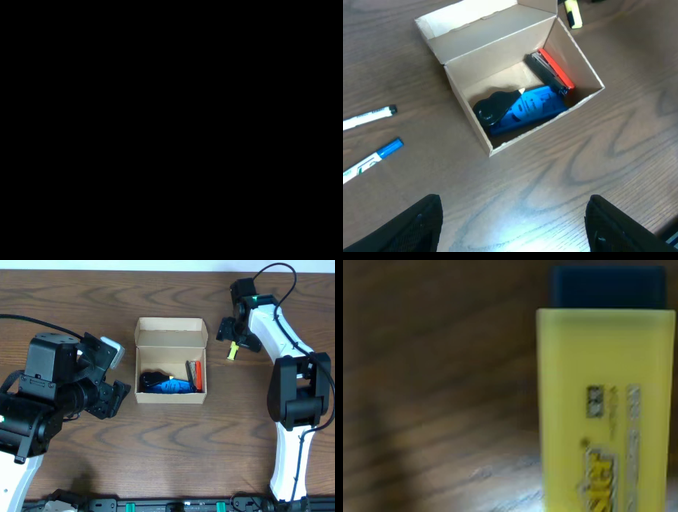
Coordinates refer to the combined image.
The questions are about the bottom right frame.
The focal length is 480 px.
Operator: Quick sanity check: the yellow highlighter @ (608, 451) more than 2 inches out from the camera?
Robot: yes
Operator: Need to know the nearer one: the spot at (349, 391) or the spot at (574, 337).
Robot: the spot at (574, 337)
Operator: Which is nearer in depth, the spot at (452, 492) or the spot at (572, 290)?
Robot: the spot at (572, 290)
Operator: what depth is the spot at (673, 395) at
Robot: about 3.9 inches
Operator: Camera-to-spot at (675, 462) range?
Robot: about 4.0 inches
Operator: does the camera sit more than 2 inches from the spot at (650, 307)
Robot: yes
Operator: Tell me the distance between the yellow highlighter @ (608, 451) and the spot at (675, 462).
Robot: about 0.9 inches
